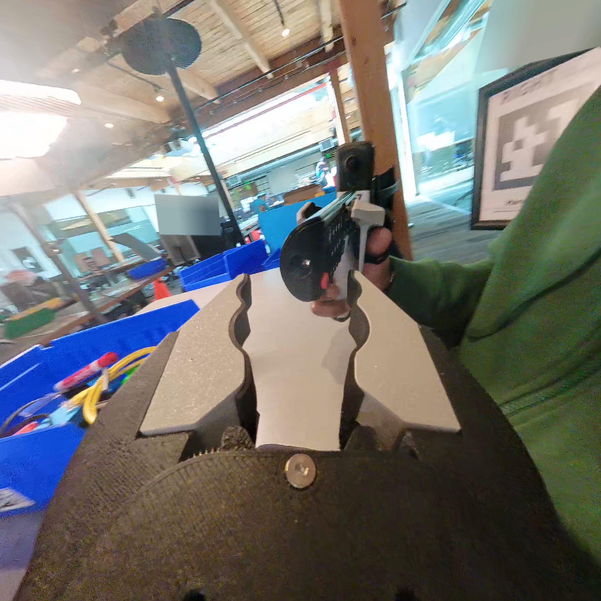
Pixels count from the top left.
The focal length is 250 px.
The depth at pixel <288, 17> is 3954 mm.
The distance between the lens and pixel <467, 351> is 274 mm.
Between pixel <442, 311> and pixel <68, 46>, the one more in the foreground is pixel <442, 311>.
